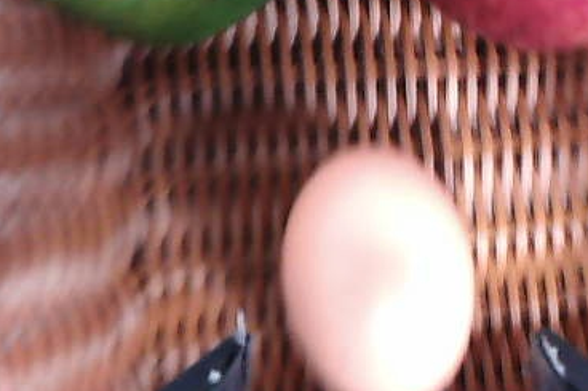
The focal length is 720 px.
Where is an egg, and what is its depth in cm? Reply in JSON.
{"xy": [376, 272], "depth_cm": 15.3}
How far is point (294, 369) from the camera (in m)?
0.189
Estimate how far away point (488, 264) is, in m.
0.195
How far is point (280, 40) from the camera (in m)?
0.186
